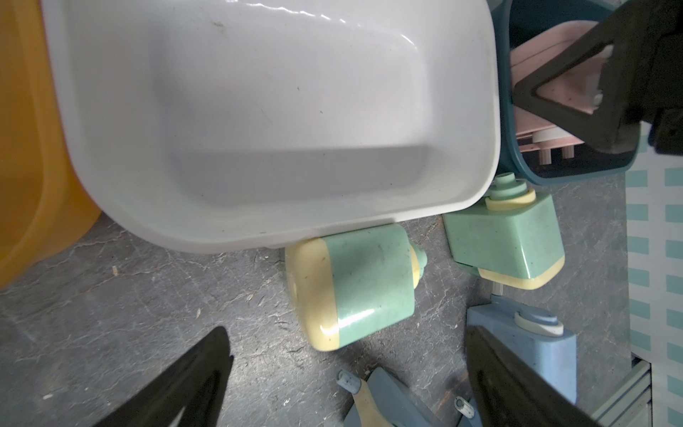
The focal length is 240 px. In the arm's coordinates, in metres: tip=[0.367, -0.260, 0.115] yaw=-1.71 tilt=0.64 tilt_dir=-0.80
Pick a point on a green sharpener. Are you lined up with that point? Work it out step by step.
Green sharpener: at (354, 285)
Going straight down, the gripper lands at: (326, 320)
Error right in the picture: about 0.015 m
Error up in the picture: about 0.015 m
Picture right, in the arm's axes = (cos(yaw), sin(yaw)) = (cos(-1.71), sin(-1.71)) = (-0.139, -0.990)
Picture up, in the arm's axes = (-sin(yaw), cos(yaw)) = (0.990, -0.139)
Move = error right * picture right + error up * picture up = 0.015 * (-0.139, -0.990) + 0.015 * (0.990, -0.139) = (0.013, -0.017) m
Target = tip + move = (0.367, -0.260) + (0.013, -0.017) = (0.380, -0.277) m
Length of the move = sqrt(0.013^2 + (-0.017)^2) = 0.021 m
Lined up (within 0.02 m)? 0.021 >= 0.02, so no
